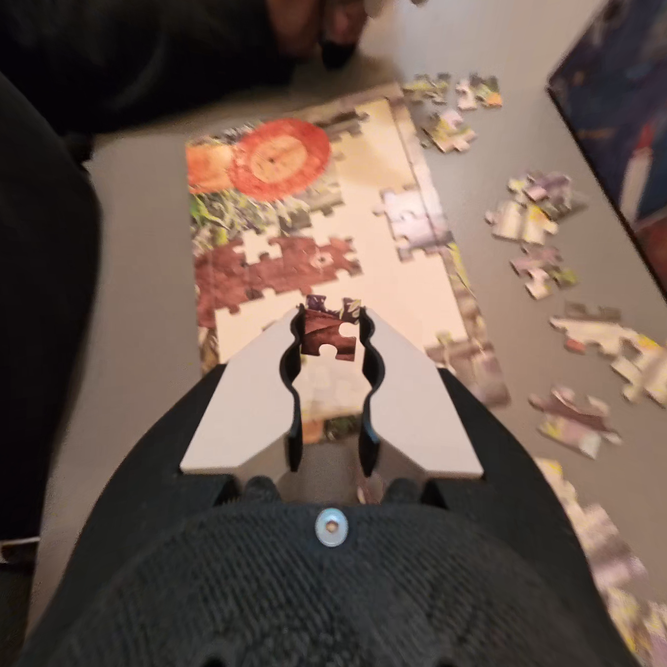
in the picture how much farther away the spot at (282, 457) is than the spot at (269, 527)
0.8 in
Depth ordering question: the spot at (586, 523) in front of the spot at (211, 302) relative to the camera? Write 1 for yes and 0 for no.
1
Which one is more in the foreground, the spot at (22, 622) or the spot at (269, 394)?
the spot at (269, 394)
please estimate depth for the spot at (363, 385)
8.0 in
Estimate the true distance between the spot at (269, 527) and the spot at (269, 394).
1.5 in
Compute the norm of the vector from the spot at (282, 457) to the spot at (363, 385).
5.4 in
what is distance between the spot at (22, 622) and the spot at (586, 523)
15.3 in
